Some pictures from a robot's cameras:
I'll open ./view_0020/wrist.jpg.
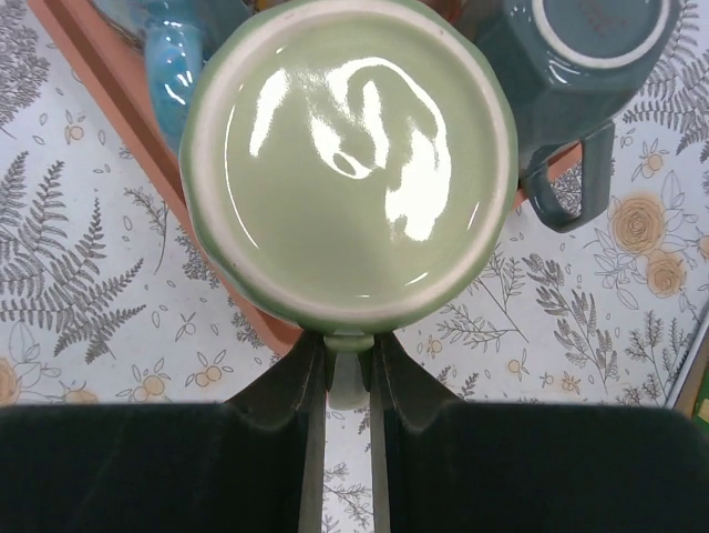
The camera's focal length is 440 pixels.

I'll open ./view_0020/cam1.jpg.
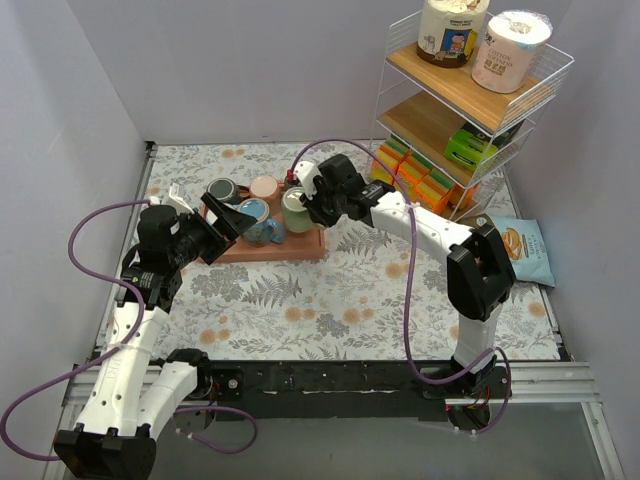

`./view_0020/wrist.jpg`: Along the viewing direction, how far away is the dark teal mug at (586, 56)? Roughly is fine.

14 cm or so.

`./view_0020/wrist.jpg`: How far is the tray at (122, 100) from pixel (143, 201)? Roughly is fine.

That's roughly 6 cm.

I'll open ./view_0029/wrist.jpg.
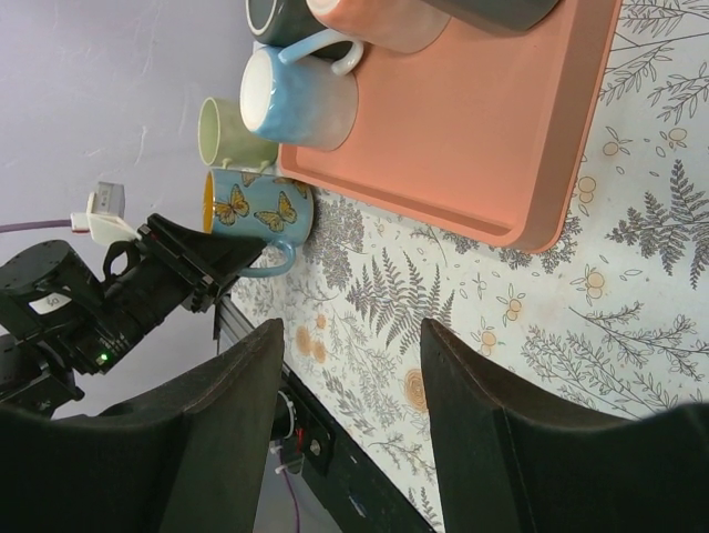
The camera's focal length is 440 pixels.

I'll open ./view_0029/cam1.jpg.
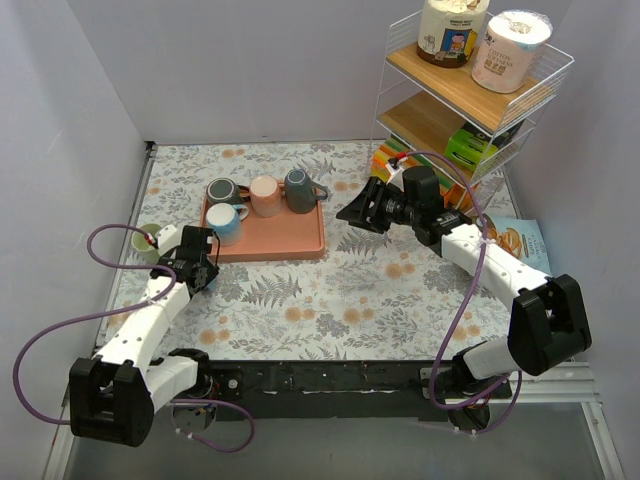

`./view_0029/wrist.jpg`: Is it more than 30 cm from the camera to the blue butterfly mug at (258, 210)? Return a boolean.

True

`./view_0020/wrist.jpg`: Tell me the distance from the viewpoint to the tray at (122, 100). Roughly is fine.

Roughly 23 cm.

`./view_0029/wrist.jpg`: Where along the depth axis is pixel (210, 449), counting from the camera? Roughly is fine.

Approximately 8 cm.

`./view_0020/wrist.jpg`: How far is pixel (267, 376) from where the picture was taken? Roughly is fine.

9 cm from the camera.

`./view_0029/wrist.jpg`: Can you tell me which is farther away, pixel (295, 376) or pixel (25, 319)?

Pixel (295, 376), by depth.

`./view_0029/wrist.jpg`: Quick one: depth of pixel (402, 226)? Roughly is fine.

41 cm from the camera.

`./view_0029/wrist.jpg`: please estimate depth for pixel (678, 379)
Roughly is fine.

I'd estimate 24 cm.

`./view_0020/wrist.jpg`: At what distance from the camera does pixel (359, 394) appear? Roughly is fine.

13 cm or so.

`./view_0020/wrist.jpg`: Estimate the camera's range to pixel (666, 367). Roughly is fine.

It's roughly 30 cm from the lens.

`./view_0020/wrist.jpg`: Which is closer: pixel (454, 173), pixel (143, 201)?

Should be pixel (454, 173).

